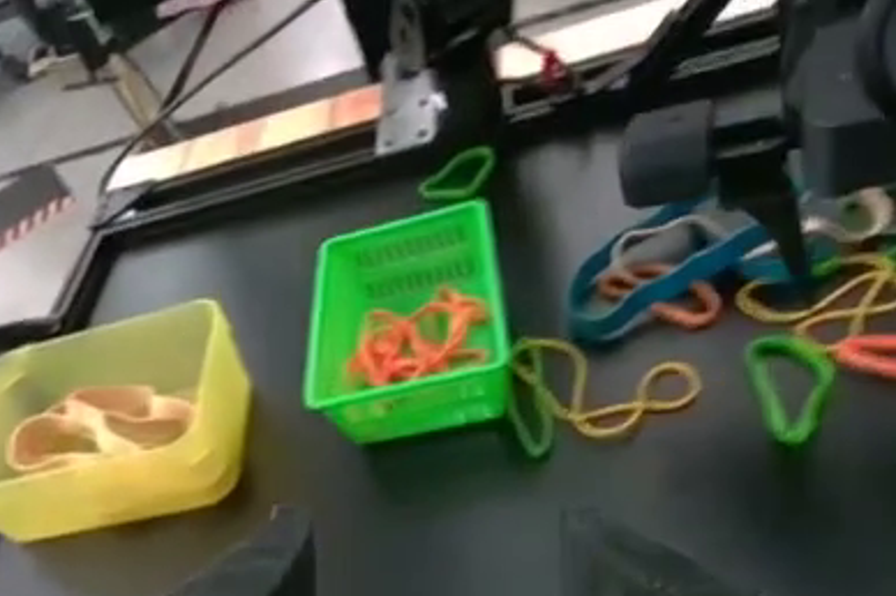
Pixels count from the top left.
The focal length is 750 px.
Operator: Can you tell me which way the gripper should slide sideways to line up with the yellow basket seen at (167, 349)?
Robot: left
Operator: Determine if the yellow basket seen at (167, 349) sits right or left of the green basket seen at (393, 262) in the picture.
Robot: left
Operator: fingertips past the yellow basket seen at (167, 349) after moving the gripper 20 in forward?
Robot: Yes.
